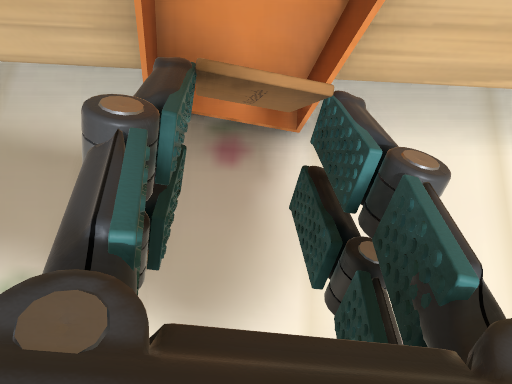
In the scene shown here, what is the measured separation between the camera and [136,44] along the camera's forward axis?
243mm

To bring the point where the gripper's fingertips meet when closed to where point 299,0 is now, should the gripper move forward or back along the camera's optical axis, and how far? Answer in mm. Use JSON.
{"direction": "forward", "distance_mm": 69}

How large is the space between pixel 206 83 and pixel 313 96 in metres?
0.039

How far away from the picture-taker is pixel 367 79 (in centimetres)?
25.6

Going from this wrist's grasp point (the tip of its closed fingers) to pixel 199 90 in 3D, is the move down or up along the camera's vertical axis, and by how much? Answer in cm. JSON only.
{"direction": "up", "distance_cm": 3.3}

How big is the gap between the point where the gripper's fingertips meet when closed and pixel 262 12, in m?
0.117

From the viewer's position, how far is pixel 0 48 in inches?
10.17

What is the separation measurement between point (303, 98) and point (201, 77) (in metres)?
0.036

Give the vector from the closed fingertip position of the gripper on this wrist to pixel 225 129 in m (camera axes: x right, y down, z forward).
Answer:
(-0.021, -0.037, 0.156)

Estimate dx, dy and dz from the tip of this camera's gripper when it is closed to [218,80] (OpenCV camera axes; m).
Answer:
(-0.011, -0.029, 0.002)

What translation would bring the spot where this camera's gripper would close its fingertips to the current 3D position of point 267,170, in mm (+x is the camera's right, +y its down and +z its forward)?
(10, -6, 144)

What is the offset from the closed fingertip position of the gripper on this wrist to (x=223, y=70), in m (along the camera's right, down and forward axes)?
(-0.008, -0.029, -0.009)

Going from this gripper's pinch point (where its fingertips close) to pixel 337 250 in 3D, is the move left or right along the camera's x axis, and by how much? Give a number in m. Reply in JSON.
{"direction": "right", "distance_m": 0.026}

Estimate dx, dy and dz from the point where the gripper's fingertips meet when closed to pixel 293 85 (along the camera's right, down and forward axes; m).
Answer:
(0.014, -0.025, -0.005)

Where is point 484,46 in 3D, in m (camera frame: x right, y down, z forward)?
(0.129, -0.082, 0.220)

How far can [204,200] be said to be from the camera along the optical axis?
266 mm

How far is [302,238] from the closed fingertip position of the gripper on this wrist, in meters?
0.032

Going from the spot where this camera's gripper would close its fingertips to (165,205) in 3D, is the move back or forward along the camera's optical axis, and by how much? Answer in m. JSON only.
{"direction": "back", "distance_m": 0.020}

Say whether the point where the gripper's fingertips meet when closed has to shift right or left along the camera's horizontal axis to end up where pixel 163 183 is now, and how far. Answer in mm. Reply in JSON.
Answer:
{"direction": "left", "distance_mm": 22}

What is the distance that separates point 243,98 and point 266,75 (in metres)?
0.041
